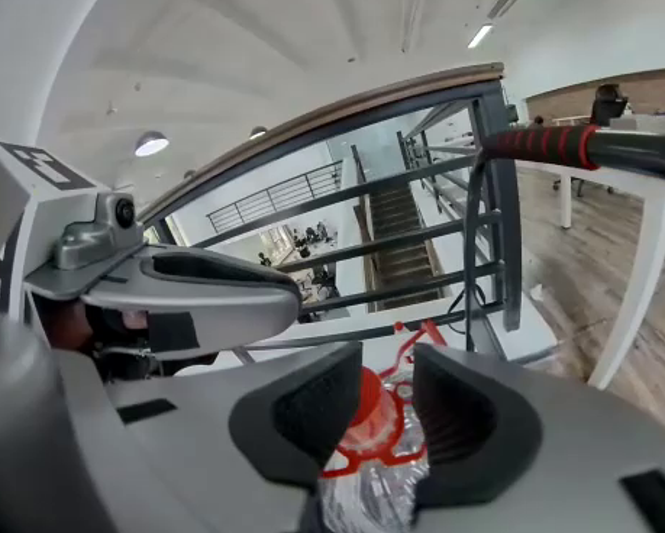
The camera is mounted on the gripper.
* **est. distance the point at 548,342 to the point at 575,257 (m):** 0.827
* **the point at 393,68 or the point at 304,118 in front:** point at 304,118
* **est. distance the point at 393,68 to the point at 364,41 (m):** 1.162
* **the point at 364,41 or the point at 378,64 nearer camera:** point at 364,41
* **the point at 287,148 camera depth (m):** 0.555
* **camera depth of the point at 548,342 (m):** 0.560
